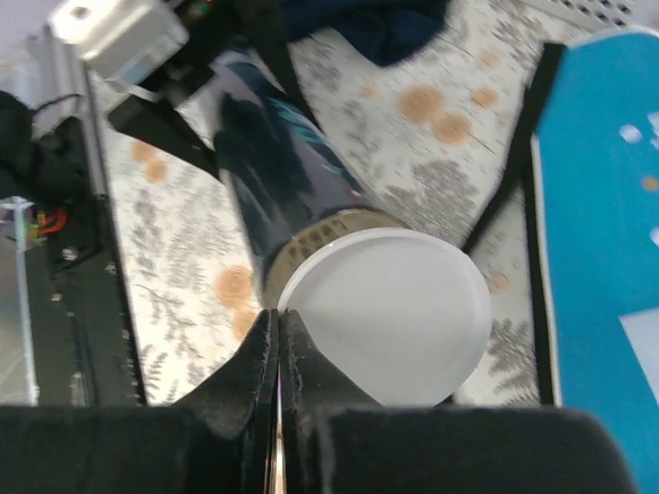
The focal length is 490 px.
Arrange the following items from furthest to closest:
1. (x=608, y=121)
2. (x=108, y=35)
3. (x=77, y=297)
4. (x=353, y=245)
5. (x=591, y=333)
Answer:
(x=77, y=297) → (x=608, y=121) → (x=591, y=333) → (x=108, y=35) → (x=353, y=245)

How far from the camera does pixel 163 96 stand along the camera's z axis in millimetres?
296

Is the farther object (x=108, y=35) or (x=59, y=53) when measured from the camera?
(x=59, y=53)

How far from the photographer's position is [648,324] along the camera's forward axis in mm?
329

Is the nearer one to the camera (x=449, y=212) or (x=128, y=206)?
(x=449, y=212)

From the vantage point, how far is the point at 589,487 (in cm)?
3.2

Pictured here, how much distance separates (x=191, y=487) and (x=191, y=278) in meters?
0.455

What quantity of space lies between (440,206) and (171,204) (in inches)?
10.70

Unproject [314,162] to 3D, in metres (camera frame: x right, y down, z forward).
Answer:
(-0.007, -0.034, 0.201)

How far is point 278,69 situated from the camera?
0.296 metres

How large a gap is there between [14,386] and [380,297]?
1.685 feet

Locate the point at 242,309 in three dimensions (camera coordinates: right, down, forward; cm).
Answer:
(-8.1, 5.8, 44.3)

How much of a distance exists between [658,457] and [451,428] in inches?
13.61

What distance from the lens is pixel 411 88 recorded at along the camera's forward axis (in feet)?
1.530

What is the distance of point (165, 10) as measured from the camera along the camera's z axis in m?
0.198

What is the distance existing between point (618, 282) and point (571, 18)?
0.240 m

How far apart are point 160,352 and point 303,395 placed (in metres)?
0.409

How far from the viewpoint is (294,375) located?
91 mm

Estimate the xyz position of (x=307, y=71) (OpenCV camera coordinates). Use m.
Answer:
(-0.024, -0.180, 0.509)

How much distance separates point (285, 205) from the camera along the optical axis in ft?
0.589

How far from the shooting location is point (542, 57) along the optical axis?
407 mm

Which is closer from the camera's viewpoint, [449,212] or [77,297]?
[449,212]

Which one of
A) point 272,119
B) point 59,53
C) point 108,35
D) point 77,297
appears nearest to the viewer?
point 108,35
